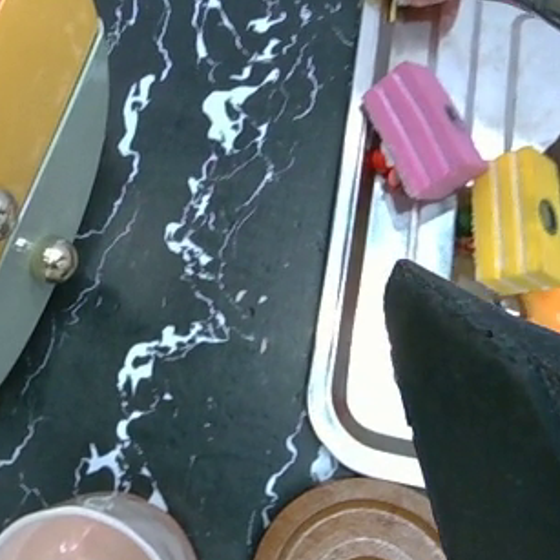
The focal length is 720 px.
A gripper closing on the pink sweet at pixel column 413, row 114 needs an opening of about 0.04 m.
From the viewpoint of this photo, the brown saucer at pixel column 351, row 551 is 0.33 m away.
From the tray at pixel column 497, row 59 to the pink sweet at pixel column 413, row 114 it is 0.08 m.
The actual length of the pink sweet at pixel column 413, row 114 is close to 0.07 m.
